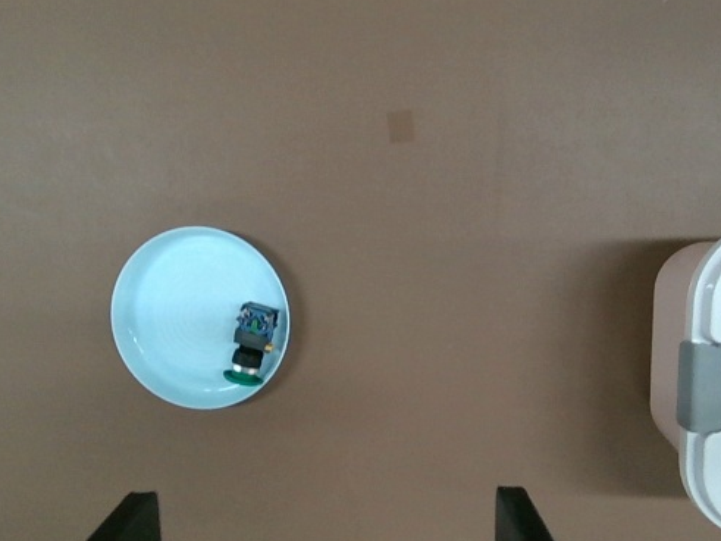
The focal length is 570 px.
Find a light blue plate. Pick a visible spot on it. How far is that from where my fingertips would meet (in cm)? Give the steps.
Where the fingertips would meet: at (331, 499), depth ≈ 16.4 cm
Light blue plate: at (184, 284), depth ≈ 58.0 cm
Forward = object depth - fingertip depth = 58.0 - 16.4 = 41.6 cm
Right of the fingertips ≈ -17.7 cm
Down from the fingertips ≈ -6.2 cm
Total distance = √(forward² + right² + down²) = √(41.6² + (-17.7)² + (-6.2)²) = 45.6 cm
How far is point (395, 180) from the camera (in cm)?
55.2
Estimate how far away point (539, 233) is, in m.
0.546
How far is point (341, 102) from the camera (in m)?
0.549
